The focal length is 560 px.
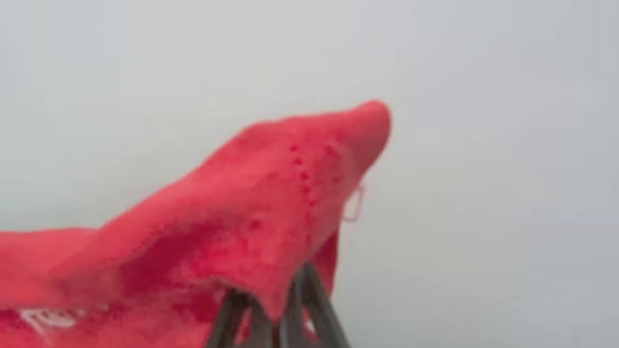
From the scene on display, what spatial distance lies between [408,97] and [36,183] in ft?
1.646

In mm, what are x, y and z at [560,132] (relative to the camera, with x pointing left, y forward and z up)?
(-212, 492, 34)

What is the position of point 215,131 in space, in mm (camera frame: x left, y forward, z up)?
(101, 594, 45)

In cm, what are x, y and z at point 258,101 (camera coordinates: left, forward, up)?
(5.2, 56.3, 7.2)

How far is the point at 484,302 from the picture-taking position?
59.5cm

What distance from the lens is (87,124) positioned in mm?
644

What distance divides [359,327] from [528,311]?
0.623 feet

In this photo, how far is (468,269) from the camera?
0.582 m

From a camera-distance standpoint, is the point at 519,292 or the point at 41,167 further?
the point at 41,167

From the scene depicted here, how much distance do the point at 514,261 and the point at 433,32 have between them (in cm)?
24.1

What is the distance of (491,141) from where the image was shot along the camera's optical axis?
0.512 metres

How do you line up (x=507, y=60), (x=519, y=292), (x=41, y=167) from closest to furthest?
(x=507, y=60), (x=519, y=292), (x=41, y=167)

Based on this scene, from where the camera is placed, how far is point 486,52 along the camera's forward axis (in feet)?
1.574

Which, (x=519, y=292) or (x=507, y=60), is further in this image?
(x=519, y=292)

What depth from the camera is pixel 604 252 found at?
0.530m

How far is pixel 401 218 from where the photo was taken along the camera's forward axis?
0.576 metres

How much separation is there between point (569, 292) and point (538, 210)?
0.100m

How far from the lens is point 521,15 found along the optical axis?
1.503 ft

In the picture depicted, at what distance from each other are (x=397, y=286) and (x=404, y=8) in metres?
0.295

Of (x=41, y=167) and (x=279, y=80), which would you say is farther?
(x=41, y=167)

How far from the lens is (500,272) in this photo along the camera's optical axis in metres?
0.572

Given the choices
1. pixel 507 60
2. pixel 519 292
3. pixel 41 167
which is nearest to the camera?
pixel 507 60

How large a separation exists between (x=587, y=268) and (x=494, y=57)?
0.227 metres
